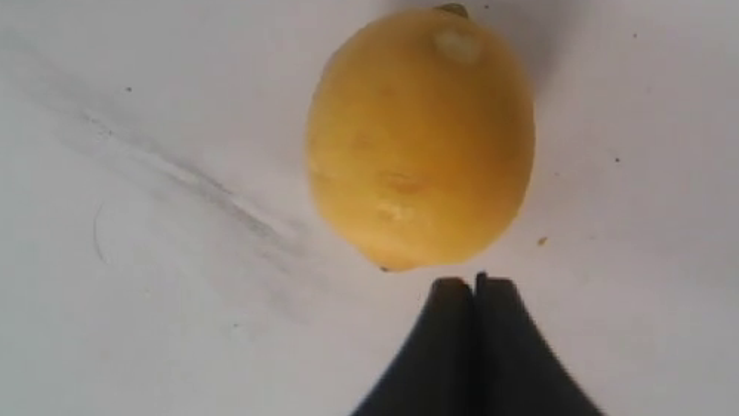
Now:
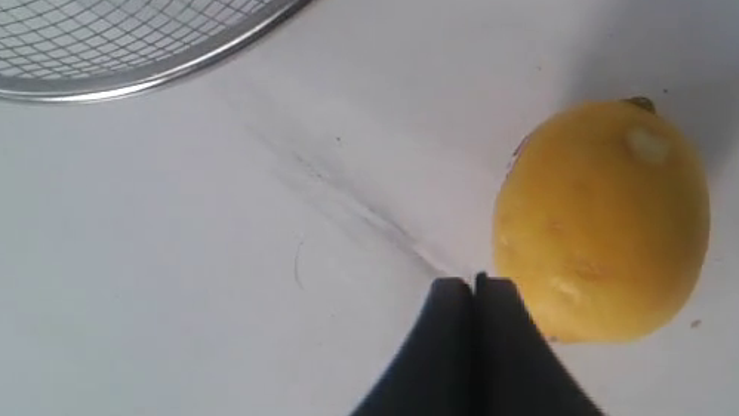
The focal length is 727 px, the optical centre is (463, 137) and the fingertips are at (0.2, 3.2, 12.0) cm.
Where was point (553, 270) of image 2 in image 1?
[367, 188]
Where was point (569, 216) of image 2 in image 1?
[377, 126]
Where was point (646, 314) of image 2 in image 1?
[473, 224]
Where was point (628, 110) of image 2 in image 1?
[437, 14]
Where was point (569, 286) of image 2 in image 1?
[387, 203]
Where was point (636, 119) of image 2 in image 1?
[444, 21]
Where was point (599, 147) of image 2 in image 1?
[404, 49]
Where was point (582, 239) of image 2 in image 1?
[393, 148]
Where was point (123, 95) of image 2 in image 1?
out of view
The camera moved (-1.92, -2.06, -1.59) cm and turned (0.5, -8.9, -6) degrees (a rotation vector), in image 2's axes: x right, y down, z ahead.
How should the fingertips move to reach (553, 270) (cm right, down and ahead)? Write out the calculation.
Same point in image 1: (367, 188)
Lens distortion: small
With the camera's turn undone = (367, 188) rotated by (-0.5, 8.9, 6) degrees = (475, 190)
Parallax in y = 190 - 270 = -80 px
Pixels from centre = 190 - 137 = 53 px
Depth = (focal length × move down - pixels from centre × move ahead) / parallax = (727 × (-2.06) - 53 × (-1.59)) / (-80) = (-1497.62 - (-84.27)) / (-80) = -1413.35 / (-80) = 17.7 cm
Right of the camera = (x - centre x) × depth / focal length = (553 - 463) × 17.7 / 727 = 2.2 cm
Down from the camera = (y - centre y) × depth / focal length = (270 - 137) × 17.7 / 727 = 3.2 cm
From the fingertips = (right, down, depth) - fingertips = (2.2, 3.2, 17.7) - (0.2, 3.2, 12.0) = (2.0, 0.0, 5.7) cm
If I closed now, would that point be between the fingertips? no
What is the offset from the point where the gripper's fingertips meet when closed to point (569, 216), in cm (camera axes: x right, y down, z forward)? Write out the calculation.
Same point in image 1: (377, 126)
Lens distortion: small
With the camera's turn undone = (377, 126) rotated by (-0.5, 8.9, 6) degrees = (491, 129)
Parallax in y = 129 - 216 = -87 px
Pixels from centre = 129 - 137 = -8 px
Depth = (focal length × move down - pixels from centre × move ahead) / parallax = (727 × (-2.06) - (-8) × (-1.59)) / (-87) = (-1497.62 - 12.72) / (-87) = -1510.34 / (-87) = 17.4 cm
Right of the camera = (x - centre x) × depth / focal length = (569 - 463) × 17.4 / 727 = 2.5 cm
Down from the camera = (y - centre y) × depth / focal length = (216 - 137) × 17.4 / 727 = 1.9 cm
From the fingertips = (right, down, depth) - fingertips = (2.5, 1.9, 17.4) - (0.2, 3.2, 12.0) = (2.3, -1.3, 5.4) cm
If I closed now, would that point be between the fingertips? no
